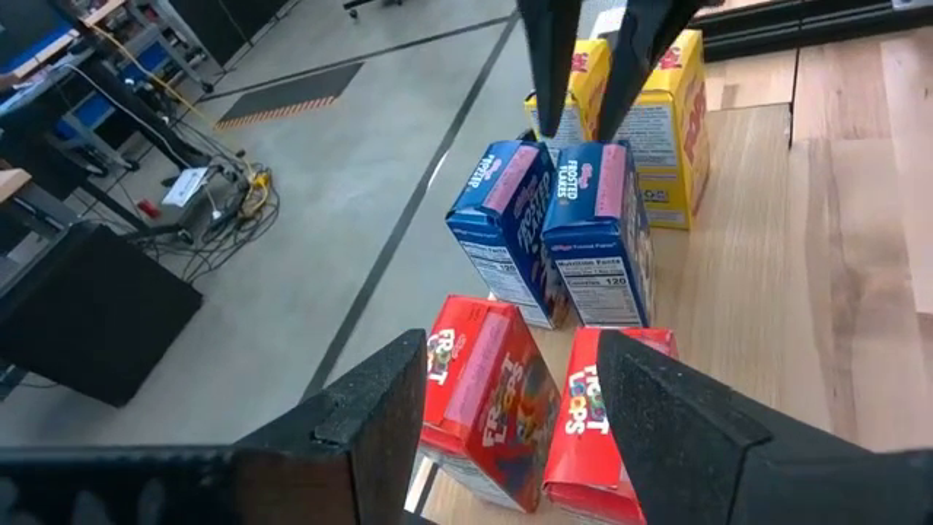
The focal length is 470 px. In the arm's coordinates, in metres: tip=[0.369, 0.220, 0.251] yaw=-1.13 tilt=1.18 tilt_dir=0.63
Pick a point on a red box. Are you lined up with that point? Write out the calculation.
Red box: pixel (588, 483)
Spot straight below the gripper: (600, 475)
Error right in the picture ≈ -0.004 m
Error up in the picture ≈ -0.001 m
Picture right, in the arm's axes = (cos(yaw), sin(yaw)) = (cos(-1.13), sin(-1.13)) = (0.427, -0.904)
Picture up, in the arm's axes = (-sin(yaw), cos(yaw)) = (0.904, 0.427)
Move = error right · picture right + error up · picture up = -0.004 · (0.427, -0.904) + (-0.001) · (0.904, 0.427) = (-0.003, 0.003) m
Target = tip + move = (0.369, 0.220) + (-0.003, 0.003) = (0.366, 0.223) m
Distance to move = √((-0.003)² + 0.003²) = 0.004 m
Lined up (within 0.02 m)? 0.004 < 0.02, so yes
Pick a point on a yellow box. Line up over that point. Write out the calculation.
Yellow box: pixel (591, 50)
Spot straight below the gripper: (600, 475)
Error right in the picture ≈ 0.054 m
Error up in the picture ≈ 0.282 m
Picture right, in the arm's axes = (cos(yaw), sin(yaw)) = (cos(-1.13), sin(-1.13)) = (0.427, -0.904)
Picture up, in the arm's axes = (-sin(yaw), cos(yaw)) = (0.904, 0.427)
Move = error right · picture right + error up · picture up = 0.054 · (0.427, -0.904) + 0.282 · (0.904, 0.427) = (0.278, 0.072) m
Target = tip + move = (0.369, 0.220) + (0.278, 0.072) = (0.647, 0.292) m
Distance to move = √(0.278² + 0.072²) = 0.287 m
Lined up to begin with (within 0.02 m)? 0.287 ≥ 0.02, so no
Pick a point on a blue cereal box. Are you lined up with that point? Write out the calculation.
Blue cereal box: pixel (500, 206)
Spot straight below the gripper: (600, 475)
Error right in the picture ≈ -0.025 m
Error up in the picture ≈ 0.155 m
Picture right, in the arm's axes = (cos(yaw), sin(yaw)) = (cos(-1.13), sin(-1.13)) = (0.427, -0.904)
Picture up, in the arm's axes = (-sin(yaw), cos(yaw)) = (0.904, 0.427)
Move = error right · picture right + error up · picture up = -0.025 · (0.427, -0.904) + 0.155 · (0.904, 0.427) = (0.129, 0.089) m
Target = tip + move = (0.369, 0.220) + (0.129, 0.089) = (0.498, 0.309) m
Distance to move = √(0.129² + 0.089²) = 0.157 m
Lined up (within 0.02 m)? 0.157 ≥ 0.02, so no
